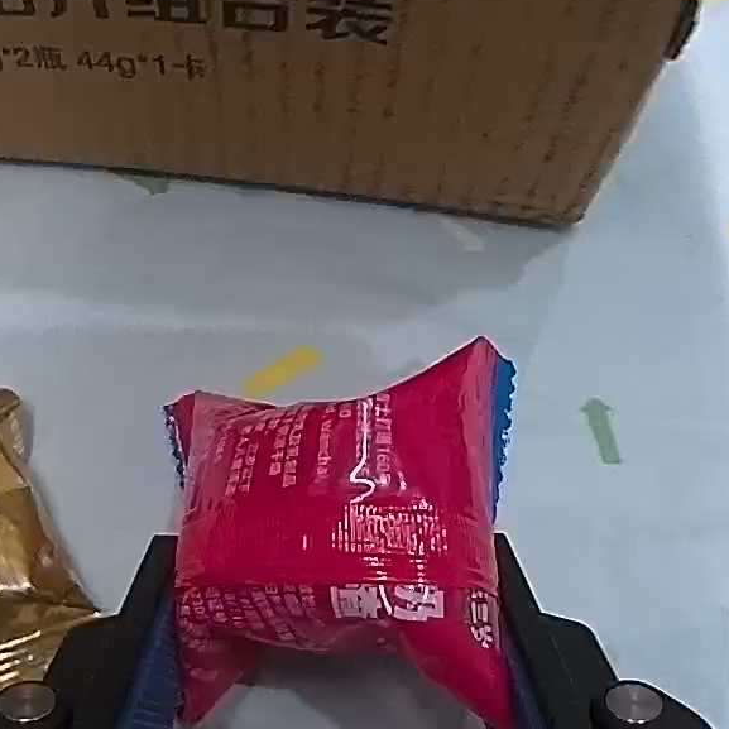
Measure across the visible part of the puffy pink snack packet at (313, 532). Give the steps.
Actual size ≈ 4.2 cm
Edge pixels: (179, 532), (491, 533)
Size in the image = √((491 − 179)² + (533 − 532)²) = 312 px
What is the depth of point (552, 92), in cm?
12.4
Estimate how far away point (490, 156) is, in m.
0.142
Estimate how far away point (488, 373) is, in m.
0.111
